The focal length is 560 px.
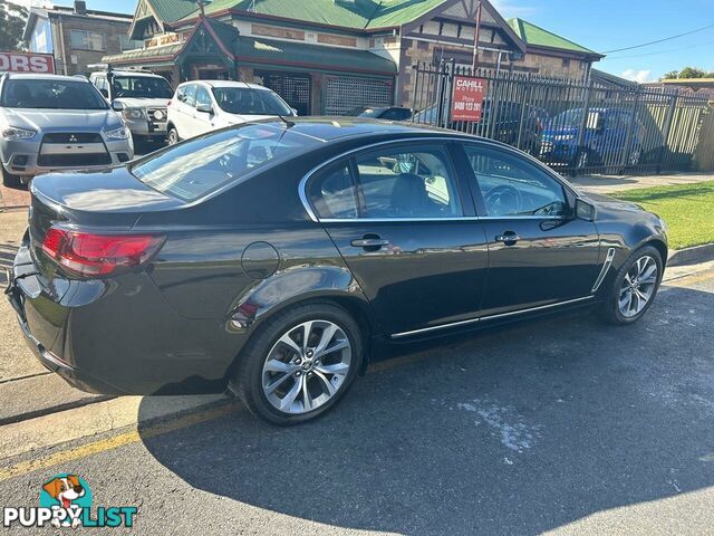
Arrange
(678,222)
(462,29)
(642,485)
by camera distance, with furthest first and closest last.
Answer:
1. (462,29)
2. (678,222)
3. (642,485)

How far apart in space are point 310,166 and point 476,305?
1467mm

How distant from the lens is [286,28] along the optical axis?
2289cm

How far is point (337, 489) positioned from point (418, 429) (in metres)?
0.69

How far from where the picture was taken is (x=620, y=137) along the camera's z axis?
1390 centimetres

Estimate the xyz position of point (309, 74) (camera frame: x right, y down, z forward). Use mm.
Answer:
(-1872, -7641, 22016)

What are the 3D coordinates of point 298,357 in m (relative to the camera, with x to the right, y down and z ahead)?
(-0.32, 0.49, 3.04)

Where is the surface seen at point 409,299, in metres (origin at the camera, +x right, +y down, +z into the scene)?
(0.32, 0.19, 3.35)

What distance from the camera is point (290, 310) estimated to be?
115 inches

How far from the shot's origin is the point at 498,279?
371 centimetres

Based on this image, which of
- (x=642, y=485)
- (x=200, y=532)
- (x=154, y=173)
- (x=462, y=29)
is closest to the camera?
(x=200, y=532)

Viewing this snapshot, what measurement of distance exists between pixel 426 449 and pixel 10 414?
2272 mm

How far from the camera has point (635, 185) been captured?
41.1 ft

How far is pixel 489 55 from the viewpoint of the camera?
27.2 meters

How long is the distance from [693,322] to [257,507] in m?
4.39

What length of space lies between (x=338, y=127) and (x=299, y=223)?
36.1 inches

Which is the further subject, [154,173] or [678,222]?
[678,222]

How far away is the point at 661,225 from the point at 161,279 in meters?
4.27

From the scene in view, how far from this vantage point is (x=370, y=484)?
271 cm

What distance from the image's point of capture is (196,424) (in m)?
3.11

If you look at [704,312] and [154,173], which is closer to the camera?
[154,173]

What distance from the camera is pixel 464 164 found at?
363 centimetres

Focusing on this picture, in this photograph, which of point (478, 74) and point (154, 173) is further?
point (478, 74)
